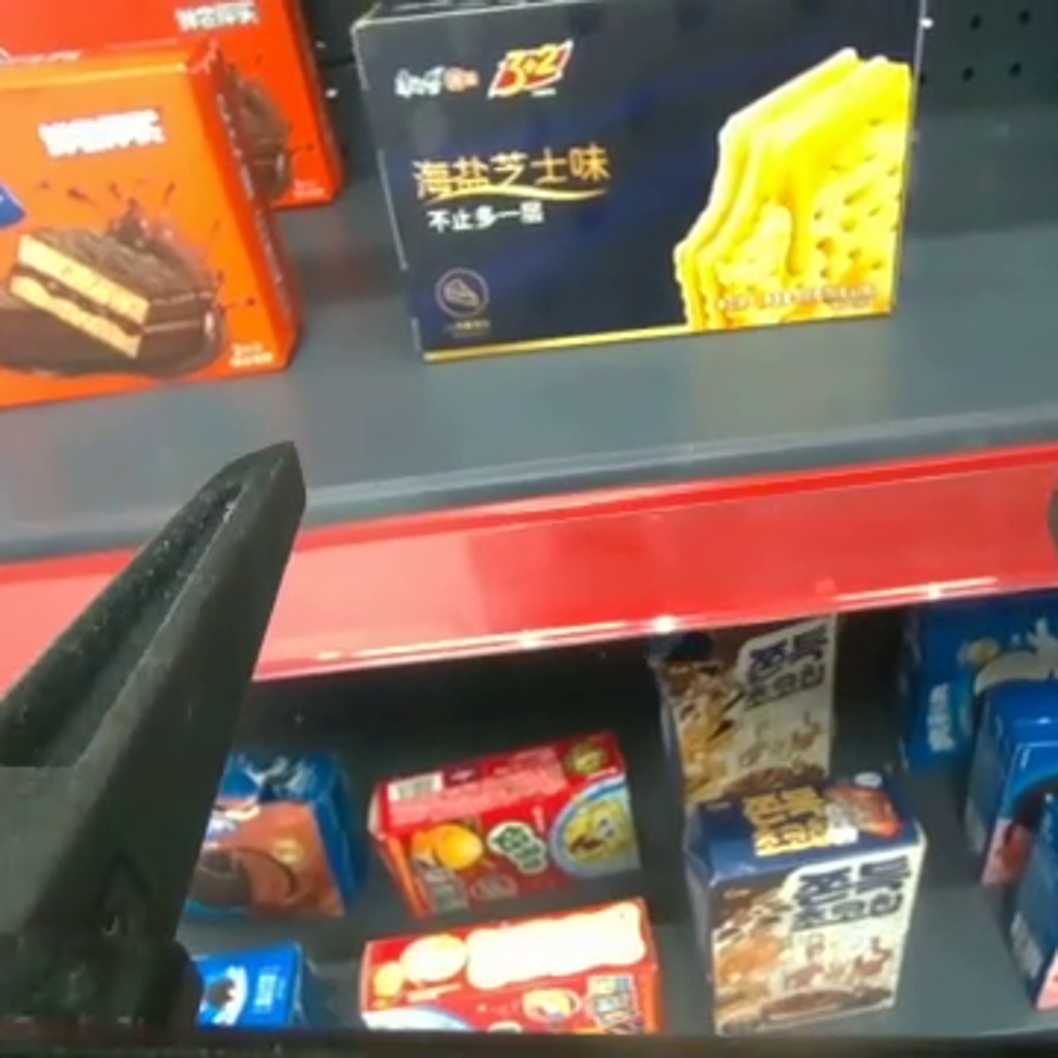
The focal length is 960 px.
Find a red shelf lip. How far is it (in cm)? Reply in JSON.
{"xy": [615, 562], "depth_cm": 27.0}
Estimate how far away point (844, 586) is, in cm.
27.6
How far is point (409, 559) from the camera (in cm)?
26.7
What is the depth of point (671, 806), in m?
0.656
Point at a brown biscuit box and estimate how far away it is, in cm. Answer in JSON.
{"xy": [806, 850], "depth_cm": 46.8}
